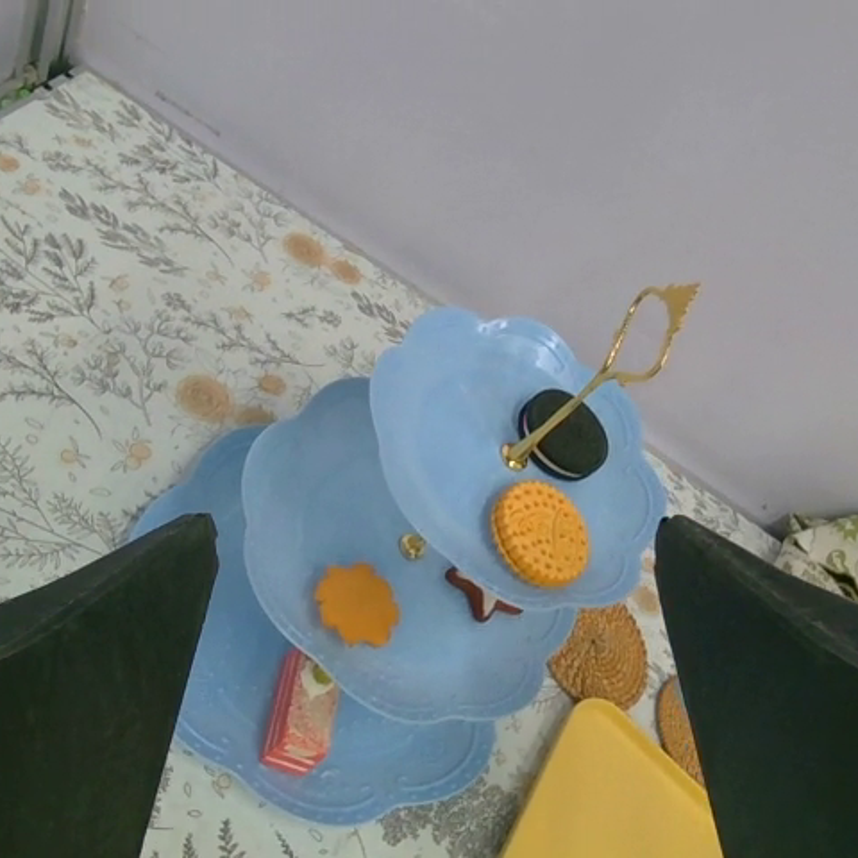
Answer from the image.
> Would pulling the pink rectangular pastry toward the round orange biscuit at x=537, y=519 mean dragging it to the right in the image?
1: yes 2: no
1
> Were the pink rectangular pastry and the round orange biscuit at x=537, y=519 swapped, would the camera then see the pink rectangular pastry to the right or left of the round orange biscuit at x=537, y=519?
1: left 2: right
2
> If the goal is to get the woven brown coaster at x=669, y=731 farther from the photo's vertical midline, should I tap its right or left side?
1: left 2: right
1
